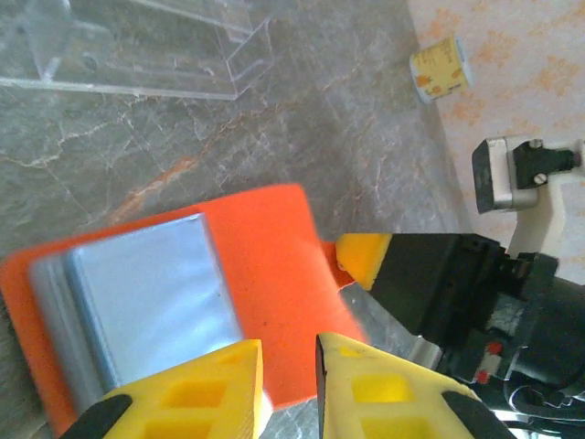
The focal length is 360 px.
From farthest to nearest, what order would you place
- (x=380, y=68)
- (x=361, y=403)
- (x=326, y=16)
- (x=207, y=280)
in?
(x=380, y=68)
(x=326, y=16)
(x=207, y=280)
(x=361, y=403)

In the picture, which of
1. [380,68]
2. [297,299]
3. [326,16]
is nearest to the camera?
[297,299]

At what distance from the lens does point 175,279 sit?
0.14m

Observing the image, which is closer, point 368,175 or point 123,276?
point 123,276

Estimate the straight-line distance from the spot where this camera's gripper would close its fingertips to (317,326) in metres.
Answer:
0.09

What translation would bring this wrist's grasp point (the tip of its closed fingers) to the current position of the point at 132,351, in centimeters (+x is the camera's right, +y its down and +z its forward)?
(-5.3, 0.9, 2.6)

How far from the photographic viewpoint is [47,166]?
12.0 cm

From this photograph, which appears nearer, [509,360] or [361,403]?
[361,403]

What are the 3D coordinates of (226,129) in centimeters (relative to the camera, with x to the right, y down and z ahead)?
(-3.3, -4.8, 19.1)

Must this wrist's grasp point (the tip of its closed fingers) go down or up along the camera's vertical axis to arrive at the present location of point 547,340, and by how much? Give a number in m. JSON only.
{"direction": "down", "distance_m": 0.024}

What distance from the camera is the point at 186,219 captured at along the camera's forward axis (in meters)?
0.15

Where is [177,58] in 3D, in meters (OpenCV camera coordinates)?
(-0.053, -0.078, 0.173)

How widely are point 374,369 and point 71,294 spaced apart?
96mm

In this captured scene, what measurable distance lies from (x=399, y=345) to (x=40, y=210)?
0.27 metres

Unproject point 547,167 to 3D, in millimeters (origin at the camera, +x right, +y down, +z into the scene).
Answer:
(132, -27, 181)

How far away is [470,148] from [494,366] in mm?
518

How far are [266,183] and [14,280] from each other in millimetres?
128

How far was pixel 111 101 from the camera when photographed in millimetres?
143

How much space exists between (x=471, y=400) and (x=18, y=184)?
13.4 cm

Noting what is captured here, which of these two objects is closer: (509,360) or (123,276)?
(123,276)

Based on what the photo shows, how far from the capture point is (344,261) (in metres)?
0.22

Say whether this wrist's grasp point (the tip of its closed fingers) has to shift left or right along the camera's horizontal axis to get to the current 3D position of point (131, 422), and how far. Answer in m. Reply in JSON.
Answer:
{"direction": "left", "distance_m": 0.026}

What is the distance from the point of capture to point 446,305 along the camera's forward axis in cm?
19.1

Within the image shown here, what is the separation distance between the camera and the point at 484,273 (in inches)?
7.38

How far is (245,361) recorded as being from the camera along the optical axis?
7.6 cm

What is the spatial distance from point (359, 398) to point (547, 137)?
0.63m

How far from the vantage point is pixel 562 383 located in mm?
175
